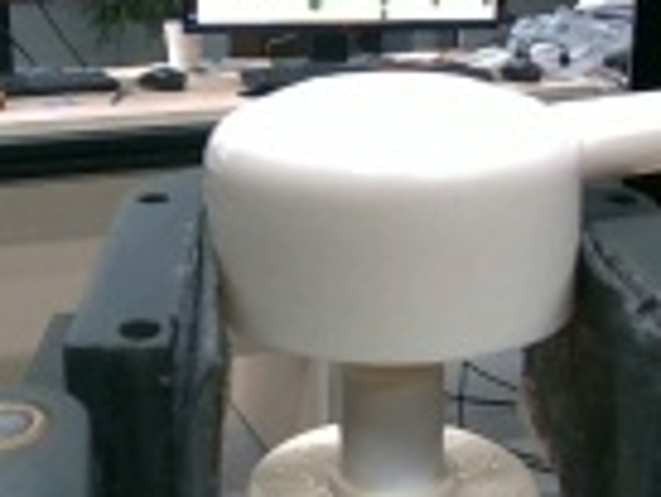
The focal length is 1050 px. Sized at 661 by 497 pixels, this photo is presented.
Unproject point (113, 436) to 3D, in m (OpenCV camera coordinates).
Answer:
(-0.017, 0.014, 0.080)

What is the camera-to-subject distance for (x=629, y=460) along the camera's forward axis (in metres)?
0.087

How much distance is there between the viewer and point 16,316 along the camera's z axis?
1.544 m

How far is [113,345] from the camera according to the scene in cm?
7.9

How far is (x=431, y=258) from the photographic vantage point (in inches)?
3.35

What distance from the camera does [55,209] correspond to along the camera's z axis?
1519 mm

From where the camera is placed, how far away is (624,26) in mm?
1966

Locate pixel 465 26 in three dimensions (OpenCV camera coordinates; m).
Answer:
(0.247, -0.410, 1.916)

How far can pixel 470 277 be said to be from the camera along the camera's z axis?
0.086 meters

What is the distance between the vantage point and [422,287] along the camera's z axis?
8.5 centimetres

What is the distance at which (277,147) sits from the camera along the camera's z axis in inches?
3.46

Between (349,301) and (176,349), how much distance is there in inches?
0.59

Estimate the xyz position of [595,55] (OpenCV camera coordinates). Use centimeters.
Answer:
(47.4, -34.8, 187.7)
